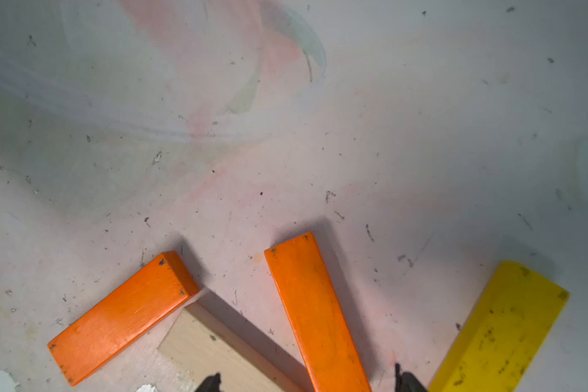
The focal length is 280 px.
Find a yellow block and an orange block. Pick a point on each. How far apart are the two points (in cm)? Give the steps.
Yellow block: pixel (503, 334), depth ~ 14.6 cm
Orange block: pixel (296, 264), depth ~ 15.5 cm
Offset across the image ~ 11.2 cm
Depth offset = 15.5 - 14.6 = 0.9 cm
Straight-line distance = sqrt(offset across the image**2 + depth offset**2) = sqrt(11.2**2 + 0.9**2) = 11.2 cm
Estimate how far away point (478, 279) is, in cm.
16.1
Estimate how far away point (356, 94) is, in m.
0.171
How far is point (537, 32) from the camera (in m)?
0.161
